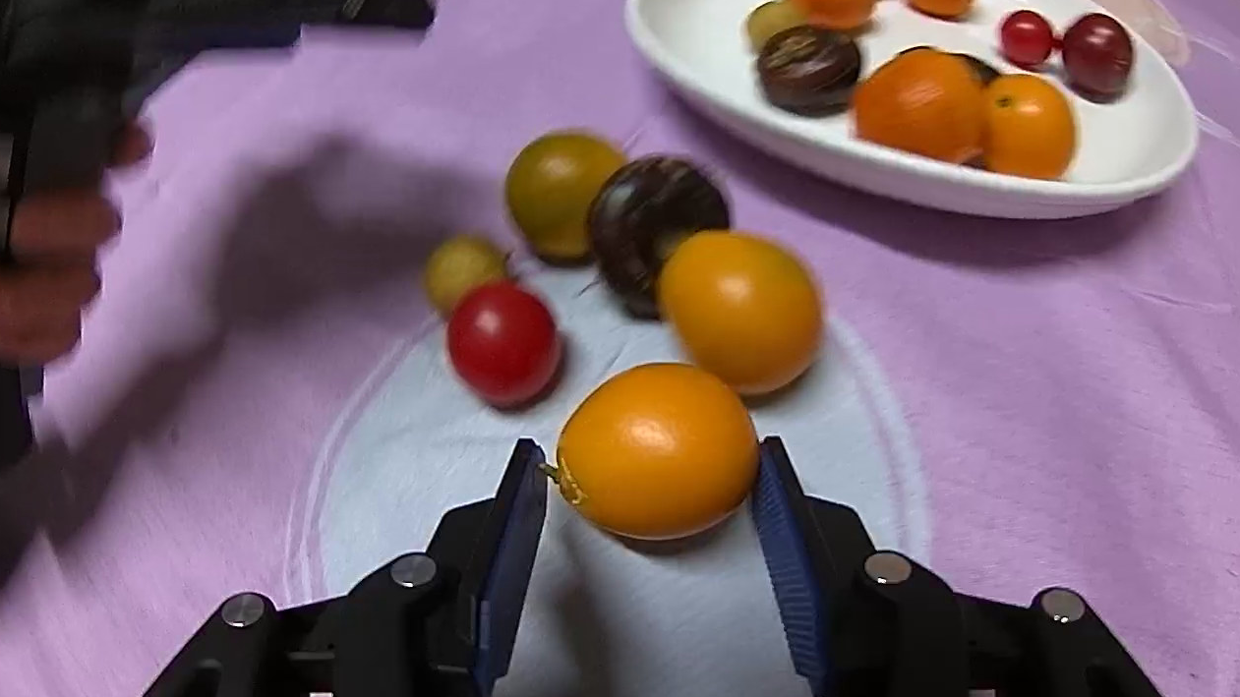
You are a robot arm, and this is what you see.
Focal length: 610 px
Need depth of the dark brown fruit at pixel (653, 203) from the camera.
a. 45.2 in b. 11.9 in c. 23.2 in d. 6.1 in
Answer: d.
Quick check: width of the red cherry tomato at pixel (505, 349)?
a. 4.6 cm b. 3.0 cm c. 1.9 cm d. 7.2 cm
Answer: b.
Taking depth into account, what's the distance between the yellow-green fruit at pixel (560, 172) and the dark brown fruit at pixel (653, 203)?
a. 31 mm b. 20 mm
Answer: a.
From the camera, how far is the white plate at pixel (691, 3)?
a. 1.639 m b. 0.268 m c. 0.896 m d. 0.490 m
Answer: b.
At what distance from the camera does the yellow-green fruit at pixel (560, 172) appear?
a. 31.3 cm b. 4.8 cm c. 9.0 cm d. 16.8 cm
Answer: d.
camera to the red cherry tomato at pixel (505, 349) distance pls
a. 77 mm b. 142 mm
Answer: b.
